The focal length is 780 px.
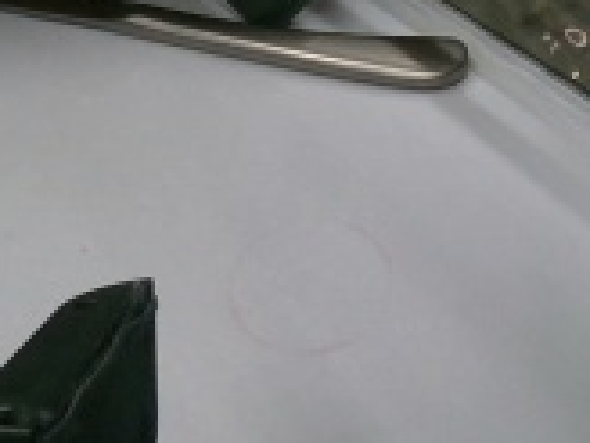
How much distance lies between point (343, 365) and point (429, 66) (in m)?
0.093

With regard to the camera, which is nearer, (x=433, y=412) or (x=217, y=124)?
(x=433, y=412)

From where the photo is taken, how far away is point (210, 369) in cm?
17.5

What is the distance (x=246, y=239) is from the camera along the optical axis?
0.197m

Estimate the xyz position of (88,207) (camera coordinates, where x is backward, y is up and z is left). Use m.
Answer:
(-0.212, 0.004, 0.055)

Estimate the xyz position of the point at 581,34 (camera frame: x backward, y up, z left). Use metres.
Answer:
(-0.202, 0.048, -0.074)

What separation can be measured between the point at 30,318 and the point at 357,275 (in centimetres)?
8.0

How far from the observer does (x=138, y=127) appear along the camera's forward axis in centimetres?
22.9

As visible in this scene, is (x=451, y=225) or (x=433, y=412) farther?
(x=451, y=225)

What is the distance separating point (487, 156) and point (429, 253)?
35 mm

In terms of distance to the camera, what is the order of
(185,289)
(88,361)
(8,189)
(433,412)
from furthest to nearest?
1. (8,189)
2. (185,289)
3. (433,412)
4. (88,361)

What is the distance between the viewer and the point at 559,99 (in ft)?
0.697

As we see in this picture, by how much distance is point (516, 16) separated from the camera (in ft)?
0.714

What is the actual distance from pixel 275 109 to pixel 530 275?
88 millimetres

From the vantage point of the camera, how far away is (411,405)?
0.532ft

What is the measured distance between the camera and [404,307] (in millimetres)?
178

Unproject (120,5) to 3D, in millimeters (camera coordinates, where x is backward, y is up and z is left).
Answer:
(-258, 69, 56)

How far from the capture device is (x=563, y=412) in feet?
0.513

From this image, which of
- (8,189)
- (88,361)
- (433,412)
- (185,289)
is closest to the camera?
(88,361)

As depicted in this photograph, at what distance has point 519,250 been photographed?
18.3cm

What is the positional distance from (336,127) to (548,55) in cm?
6.2

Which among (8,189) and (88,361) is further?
(8,189)

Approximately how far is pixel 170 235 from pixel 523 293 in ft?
0.289
